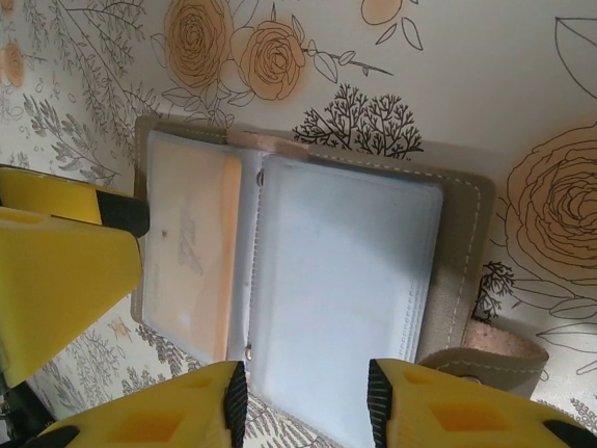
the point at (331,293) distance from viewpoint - 0.13 m.
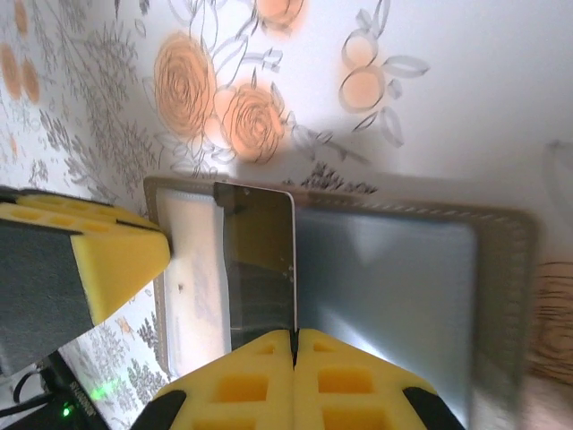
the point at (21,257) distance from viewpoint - 0.12 m.
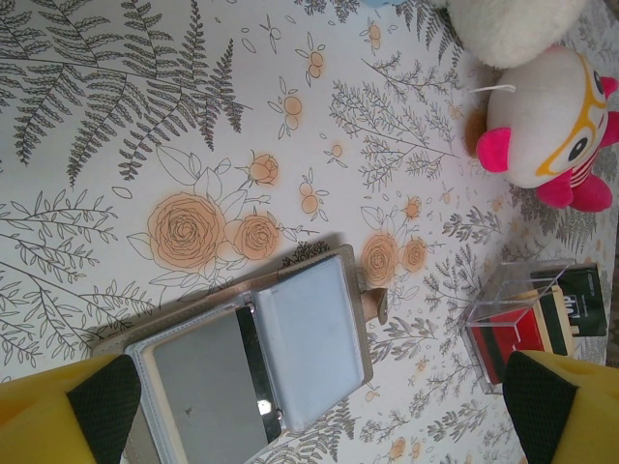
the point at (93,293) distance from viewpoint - 0.17 m.
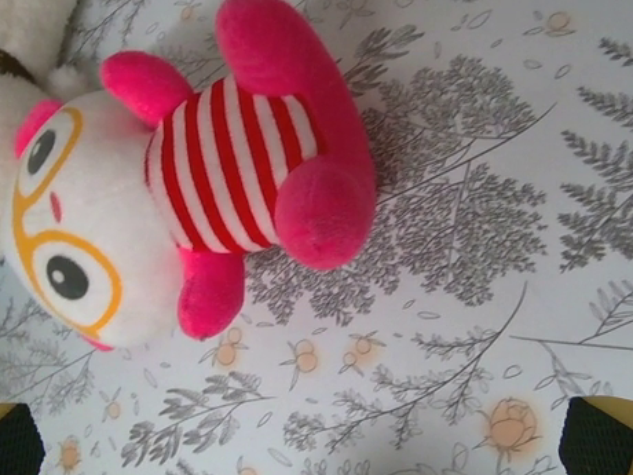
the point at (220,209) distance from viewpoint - 0.22 m.
